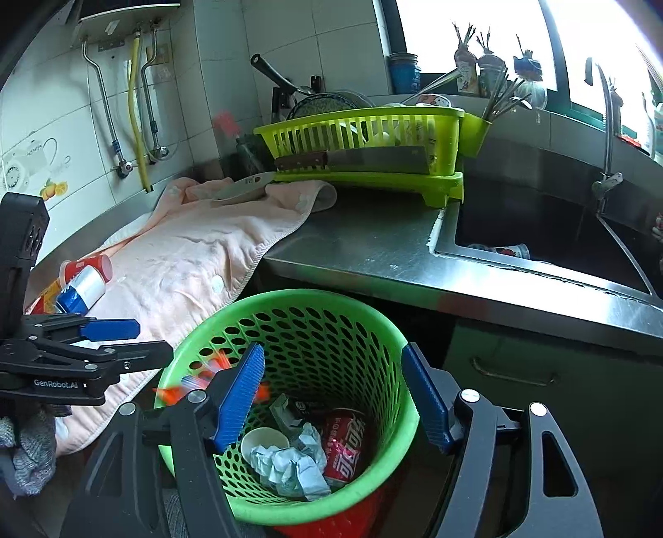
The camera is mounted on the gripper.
Please report the distance between the lens and the red cola can seen at (346, 447). [centimeters] 28.1 centimeters
How far apart, point to point, are the spot at (463, 327) and the pink towel seen at (195, 265) in centimeters? 37.0 centimeters
Does the camera see the spot at (382, 425) from a shorter distance than the counter seen at (365, 244)? Return a boolean. True
Please report the distance between the lens and the white cup seen at (261, 443). [centimeters] 31.0 centimeters
Tell me the distance from the viewpoint to the pink towel seen at (195, 265). [centimeters] 34.4 centimeters
Give an estimate of the distance between the green dish rack seen at (373, 141) and the white cup seen at (261, 443). [centimeters] 51.6 centimeters
Report the depth value at the spot at (463, 327). [centimeters] 25.8 centimeters
